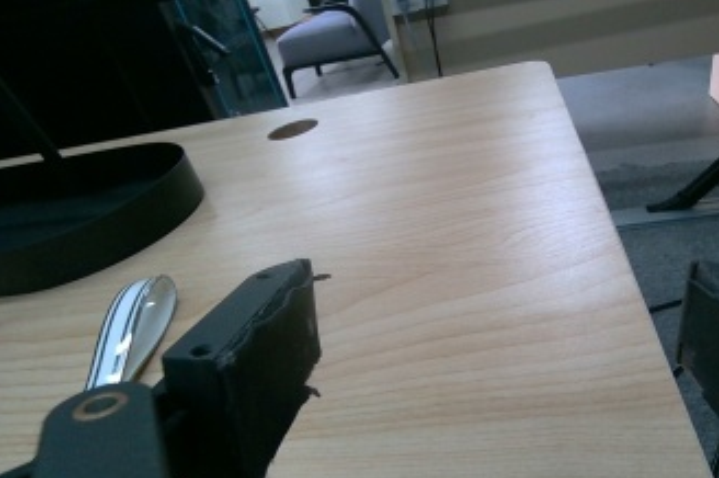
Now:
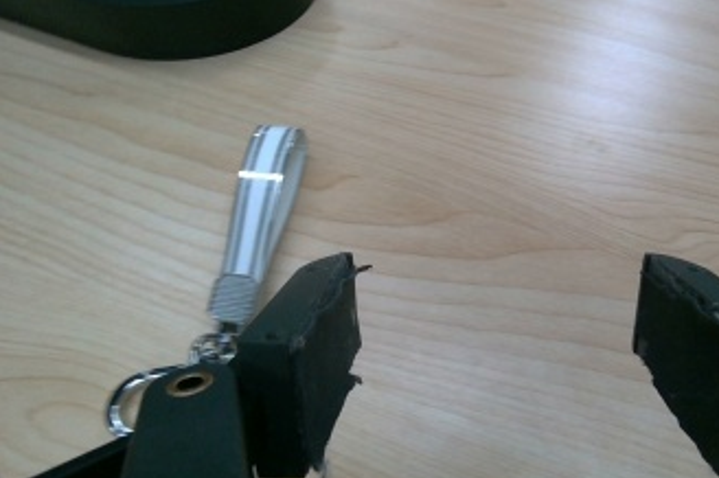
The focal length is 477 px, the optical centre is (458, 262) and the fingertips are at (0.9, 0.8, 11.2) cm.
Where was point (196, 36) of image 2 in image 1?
[90, 253]
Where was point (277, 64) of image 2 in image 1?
[161, 253]
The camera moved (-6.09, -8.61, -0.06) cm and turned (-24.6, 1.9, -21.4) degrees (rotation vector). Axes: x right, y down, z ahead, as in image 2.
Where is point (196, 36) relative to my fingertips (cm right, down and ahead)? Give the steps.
Same point in image 1: (90, 253)
Lens distortion: small
With the camera's turn undone = (90, 253) rotated by (24.6, -1.9, 21.4) degrees = (70, -144)
Shift in y = -144 − 36 = -180 px
Pixels from centre = -144 − 262 = -406 px
Depth = (focal length × move down − pixels from centre × move ahead) ÷ shift = (477 × (-8.61) − (-406) × (-0.06)) ÷ (-180) = (-4106.97 − 24.36) ÷ (-180) = -4131.33 ÷ (-180) = 23.0 cm
Right of the camera ≈ -12.8 cm
Down from the camera ≈ -11.0 cm
From the fingertips = (right, down, depth) − fingertips = (-12.8, -11.0, 23.0) − (0.9, 0.8, 11.2) = (-13.7, -11.8, 11.8) cm
Would closing now pinch that exact spot? no
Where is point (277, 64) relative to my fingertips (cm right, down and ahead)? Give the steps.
Same point in image 1: (161, 253)
Lens distortion: small
With the camera's turn undone = (161, 253) rotated by (24.6, -1.9, 21.4) degrees = (157, -106)
Shift in y = -106 − 64 = -170 px
Pixels from centre = -106 − 262 = -368 px
Depth = (focal length × move down − pixels from centre × move ahead) ÷ shift = (477 × (-8.61) − (-368) × (-0.06)) ÷ (-170) = (-4106.97 − 22.08) ÷ (-170) = -4129.05 ÷ (-170) = 24.3 cm
Right of the camera = (x − centre x) × depth ÷ focal length = (277 − 458) × 24.3 ÷ 477 = -9.2 cm
Down from the camera = (y − centre y) × depth ÷ focal length = (64 − 262) × 24.3 ÷ 477 = -10.1 cm
From the fingertips = (right, down, depth) − fingertips = (-9.2, -10.1, 24.3) − (0.9, 0.8, 11.2) = (-10.1, -10.9, 13.1) cm
Would closing now pinch that exact spot? no
